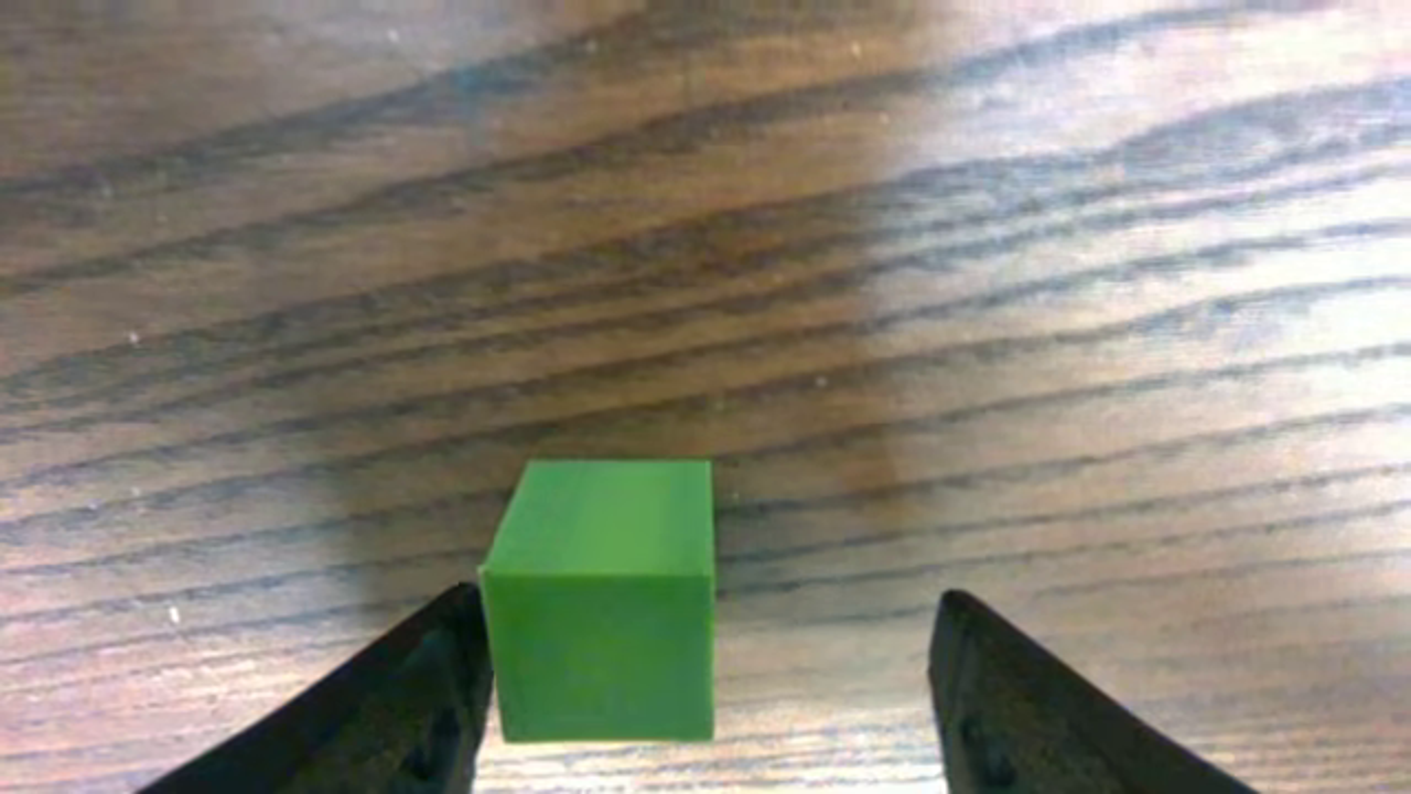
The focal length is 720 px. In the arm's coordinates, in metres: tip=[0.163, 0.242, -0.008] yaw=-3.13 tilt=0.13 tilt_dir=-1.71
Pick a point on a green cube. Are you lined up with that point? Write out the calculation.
Green cube: pixel (600, 601)
Going straight down, the gripper lands at: (704, 626)
Gap right in the image ~ -0.012 m
Gap up in the image ~ 0.015 m
Image right, in the arm's axes = (cos(yaw), sin(yaw)) = (cos(-3.13), sin(-3.13)) = (-1.000, -0.012)
Image up, in the arm's axes = (-sin(yaw), cos(yaw)) = (0.012, -1.000)
Move = gap right * image right + gap up * image up = -0.012 * (-1.000, -0.012) + 0.015 * (0.012, -1.000) = (0.012, -0.015) m
New position = tip + move = (0.163, 0.242) + (0.012, -0.015) = (0.175, 0.227) m
Length of the move = sqrt(0.012**2 + (-0.015)**2) = 0.019 m
Lined up (within 0.02 m)? 0.019 < 0.02, so yes
